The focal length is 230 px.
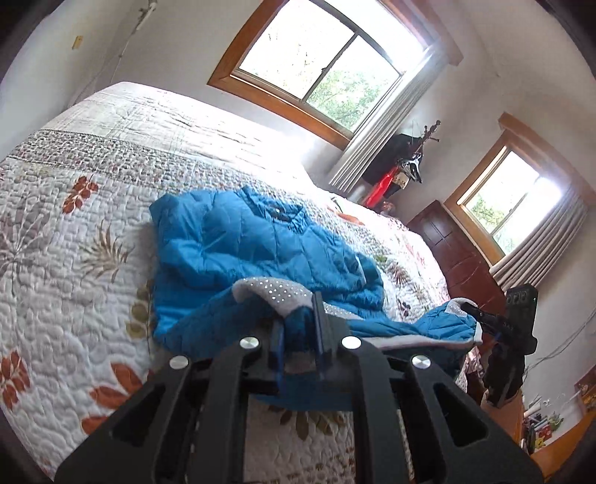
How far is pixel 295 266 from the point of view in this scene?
399 millimetres

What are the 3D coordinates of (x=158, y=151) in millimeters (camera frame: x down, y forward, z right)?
(-232, 458, -351)

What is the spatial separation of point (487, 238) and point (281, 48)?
109.55 inches

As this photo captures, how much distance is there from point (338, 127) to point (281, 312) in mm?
2375

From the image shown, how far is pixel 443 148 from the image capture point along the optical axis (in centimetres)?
223.3

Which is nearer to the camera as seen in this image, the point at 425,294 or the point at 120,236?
the point at 120,236

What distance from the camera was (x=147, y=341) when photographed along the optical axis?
0.210 metres

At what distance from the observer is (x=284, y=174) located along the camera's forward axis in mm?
792

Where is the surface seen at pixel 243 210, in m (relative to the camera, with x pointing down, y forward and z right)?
(-0.062, 0.409, -0.101)

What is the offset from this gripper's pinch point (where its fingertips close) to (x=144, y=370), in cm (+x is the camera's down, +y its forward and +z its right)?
(10.6, 5.4, -17.3)

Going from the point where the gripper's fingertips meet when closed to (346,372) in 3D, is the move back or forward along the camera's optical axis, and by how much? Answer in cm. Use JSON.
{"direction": "back", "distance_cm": 6.0}

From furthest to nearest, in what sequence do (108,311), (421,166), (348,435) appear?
(421,166) → (348,435) → (108,311)

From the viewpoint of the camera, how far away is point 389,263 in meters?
0.787

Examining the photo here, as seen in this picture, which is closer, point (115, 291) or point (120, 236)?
point (115, 291)

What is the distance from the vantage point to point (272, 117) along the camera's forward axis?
177.9 cm

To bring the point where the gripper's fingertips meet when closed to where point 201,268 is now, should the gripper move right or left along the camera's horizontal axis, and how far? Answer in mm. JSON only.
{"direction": "left", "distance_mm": 126}

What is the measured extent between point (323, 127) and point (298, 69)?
0.637 m

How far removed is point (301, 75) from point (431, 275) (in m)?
2.243

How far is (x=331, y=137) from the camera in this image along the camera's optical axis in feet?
6.901

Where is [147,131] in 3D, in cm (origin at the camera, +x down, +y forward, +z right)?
(-32.7, 49.4, -43.8)

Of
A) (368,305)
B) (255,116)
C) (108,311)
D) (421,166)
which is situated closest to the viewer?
(108,311)

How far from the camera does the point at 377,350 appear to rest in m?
0.074

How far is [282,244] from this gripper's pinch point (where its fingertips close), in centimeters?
28.7

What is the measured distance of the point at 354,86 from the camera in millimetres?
1821

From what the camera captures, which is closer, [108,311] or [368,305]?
[108,311]

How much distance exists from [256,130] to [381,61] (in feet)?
5.746

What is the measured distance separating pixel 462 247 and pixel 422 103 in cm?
162.7
